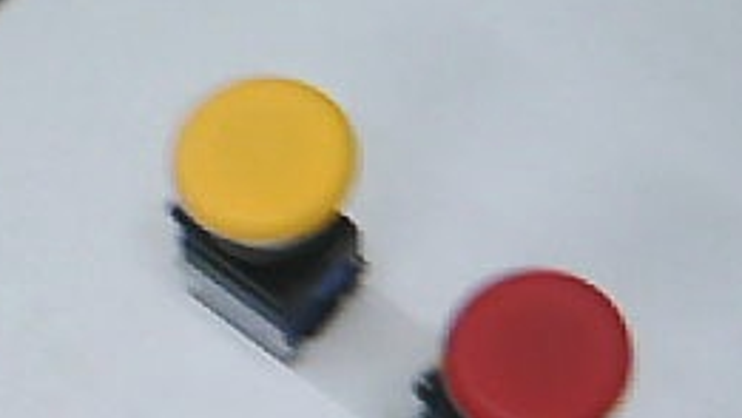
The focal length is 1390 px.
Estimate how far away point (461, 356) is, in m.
0.27
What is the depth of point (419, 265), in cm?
36.0
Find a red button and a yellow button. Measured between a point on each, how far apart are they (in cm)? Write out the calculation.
Red button: pixel (535, 348), depth ≈ 27.4 cm
Yellow button: pixel (265, 157), depth ≈ 28.3 cm
Gap across the image ≈ 6.7 cm
Depth gap = 28.3 − 27.4 = 0.9 cm
Straight-line distance = √(gap across the image² + depth gap²) = √(6.7² + 0.9²) = 6.8 cm
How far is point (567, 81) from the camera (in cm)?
38.2
